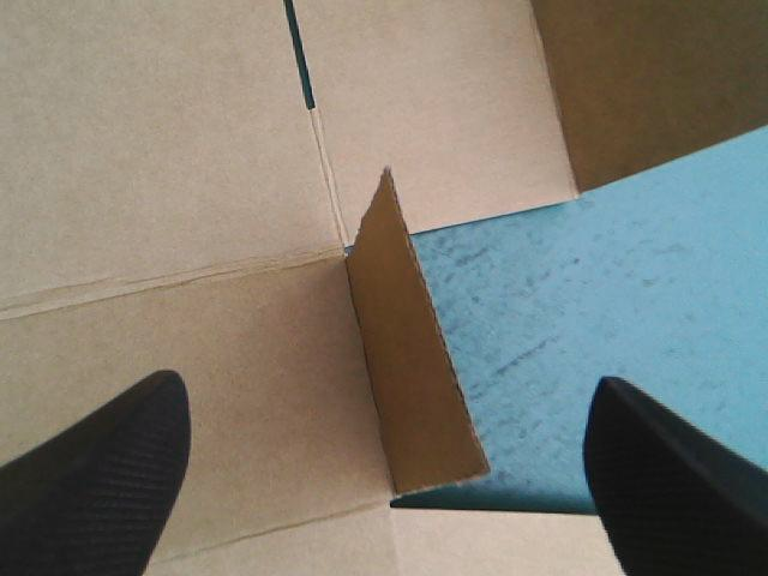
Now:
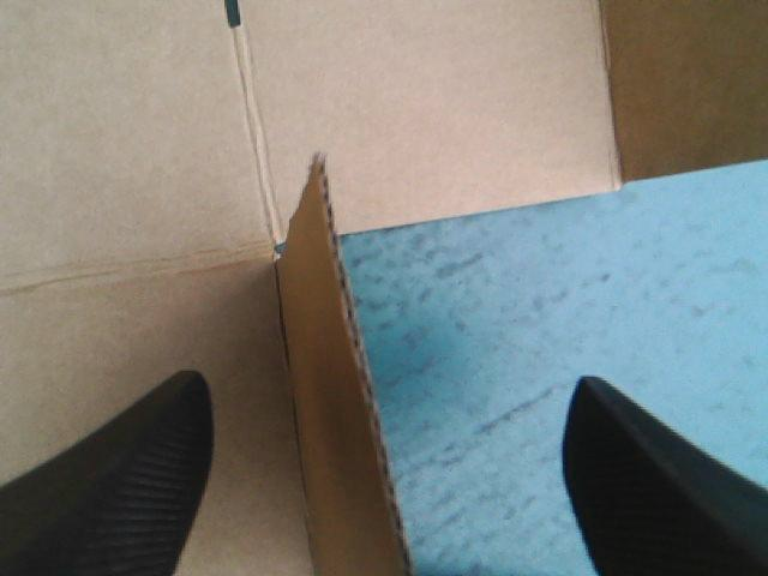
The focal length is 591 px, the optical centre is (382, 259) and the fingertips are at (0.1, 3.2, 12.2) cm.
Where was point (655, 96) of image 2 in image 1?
[591, 133]
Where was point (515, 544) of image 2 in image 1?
[529, 456]
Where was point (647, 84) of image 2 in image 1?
[585, 127]
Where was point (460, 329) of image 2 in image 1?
[475, 301]
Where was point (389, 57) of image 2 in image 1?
[412, 121]
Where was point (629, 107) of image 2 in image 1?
[577, 142]
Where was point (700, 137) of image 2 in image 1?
[620, 156]
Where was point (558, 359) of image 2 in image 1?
[548, 320]
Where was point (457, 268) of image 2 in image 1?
[470, 258]
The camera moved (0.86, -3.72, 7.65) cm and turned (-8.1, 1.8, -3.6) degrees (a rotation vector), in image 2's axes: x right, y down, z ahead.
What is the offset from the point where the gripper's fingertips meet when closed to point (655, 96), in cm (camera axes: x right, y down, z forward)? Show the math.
In image 1: (591, 133)
Lens distortion: small
With the camera's turn undone = (591, 133) rotated by (8.1, -1.8, 3.6) degrees = (588, 58)
Disparity in x = 588 − 655 = -67 px
Pixels from centre = 588 − 382 = 206 px
Depth = (focal length × move right − pixels from centre × move ahead) / disparity = (591 × 0.86 − 206 × 7.65) / (-67) = (508.26 − 1575.9) / (-67) = -1067.64 / (-67) = 15.9 cm
Right of the camera = (x − centre x) × depth / focal length = (655 − 382) × 15.9 / 591 = 7.3 cm
Down from the camera = (y − centre y) × depth / focal length = (96 − 259) × 15.9 / 591 = -4.4 cm
From the fingertips = (right, down, depth) − fingertips = (7.3, -4.4, 15.9) − (0.1, 3.2, 12.2) = (7.2, -7.6, 3.7) cm
Between the fingers? no
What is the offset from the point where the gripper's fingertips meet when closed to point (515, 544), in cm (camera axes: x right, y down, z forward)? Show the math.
In image 1: (529, 456)
Lens distortion: small
With the camera's turn undone = (529, 456) rotated by (8.1, -1.8, 3.6) degrees = (495, 374)
Disparity in y = 374 − 544 = -170 px
Pixels from centre = 374 − 259 = 115 px
Depth = (focal length × move down − pixels from centre × move ahead) / disparity = (591 × (-3.72) − 115 × 7.65) / (-170) = (-2198.52 − 879.75) / (-170) = -3078.27 / (-170) = 18.1 cm
Right of the camera = (x − centre x) × depth / focal length = (515 − 382) × 18.1 / 591 = 4.1 cm
Down from the camera = (y − centre y) × depth / focal length = (544 − 259) × 18.1 / 591 = 8.7 cm
From the fingertips = (right, down, depth) − fingertips = (4.1, 8.7, 18.1) − (0.1, 3.2, 12.2) = (4.0, 5.5, 5.9) cm
Between the fingers? no
